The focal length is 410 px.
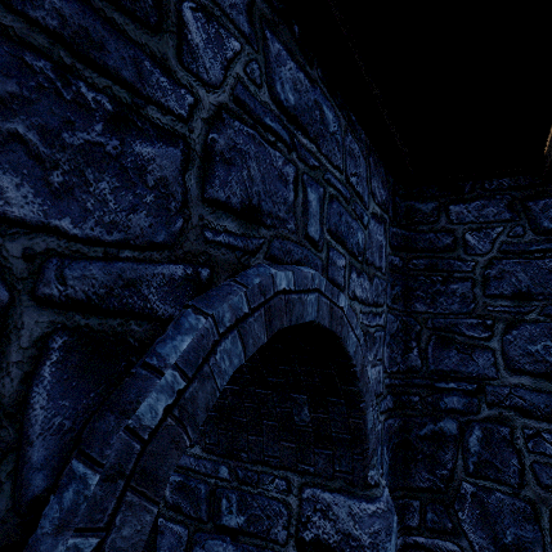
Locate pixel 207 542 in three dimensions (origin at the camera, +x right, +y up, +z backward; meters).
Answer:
(-0.67, -2.60, -4.03)

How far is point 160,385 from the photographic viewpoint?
1239 mm

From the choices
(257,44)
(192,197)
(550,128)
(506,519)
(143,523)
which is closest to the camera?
(143,523)

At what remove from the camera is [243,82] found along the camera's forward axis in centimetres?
187

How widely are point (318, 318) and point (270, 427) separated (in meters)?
1.85

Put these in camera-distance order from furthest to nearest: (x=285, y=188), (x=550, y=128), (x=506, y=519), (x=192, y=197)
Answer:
(x=506, y=519)
(x=550, y=128)
(x=285, y=188)
(x=192, y=197)

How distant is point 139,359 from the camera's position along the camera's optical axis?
1293mm

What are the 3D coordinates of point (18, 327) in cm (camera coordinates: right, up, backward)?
(-61, -12, -96)

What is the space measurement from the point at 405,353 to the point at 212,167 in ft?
12.8

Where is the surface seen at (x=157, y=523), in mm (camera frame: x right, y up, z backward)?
(-1263, -2621, -4363)

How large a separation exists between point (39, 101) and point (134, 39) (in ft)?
1.47

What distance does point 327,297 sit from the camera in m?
2.56

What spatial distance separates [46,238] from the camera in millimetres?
1019

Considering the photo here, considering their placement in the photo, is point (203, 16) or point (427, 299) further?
point (427, 299)

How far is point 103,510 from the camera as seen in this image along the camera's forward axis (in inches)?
41.4

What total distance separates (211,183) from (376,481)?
296 cm

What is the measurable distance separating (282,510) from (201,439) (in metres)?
1.04

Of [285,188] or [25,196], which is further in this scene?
[285,188]

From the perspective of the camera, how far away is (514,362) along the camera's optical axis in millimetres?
4471

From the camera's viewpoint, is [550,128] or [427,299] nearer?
[550,128]

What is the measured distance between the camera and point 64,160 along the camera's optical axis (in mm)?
1064

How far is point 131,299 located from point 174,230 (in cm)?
31

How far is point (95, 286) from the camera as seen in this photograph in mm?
1150
